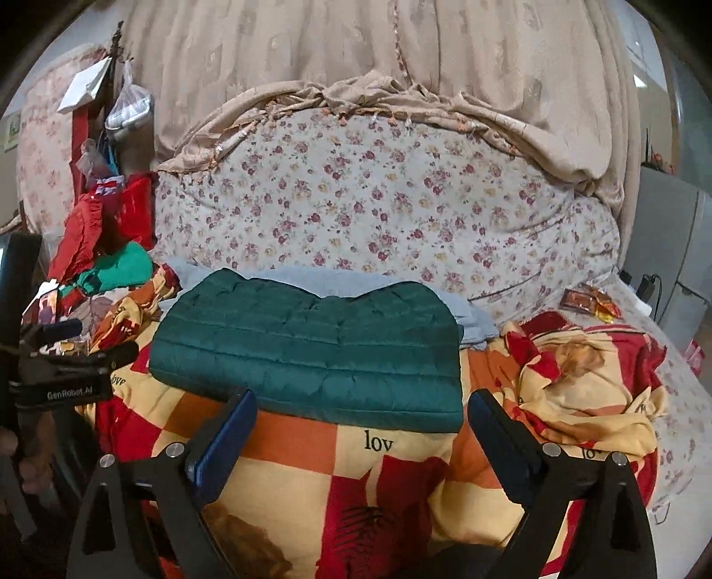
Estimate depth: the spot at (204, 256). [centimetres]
70.0 cm
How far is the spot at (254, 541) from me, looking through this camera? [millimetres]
197 mm
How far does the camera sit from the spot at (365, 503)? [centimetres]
25.2 cm
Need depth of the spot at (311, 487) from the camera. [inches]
10.5 in
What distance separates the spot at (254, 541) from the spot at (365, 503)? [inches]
5.1 in
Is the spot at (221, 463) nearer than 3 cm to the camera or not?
No
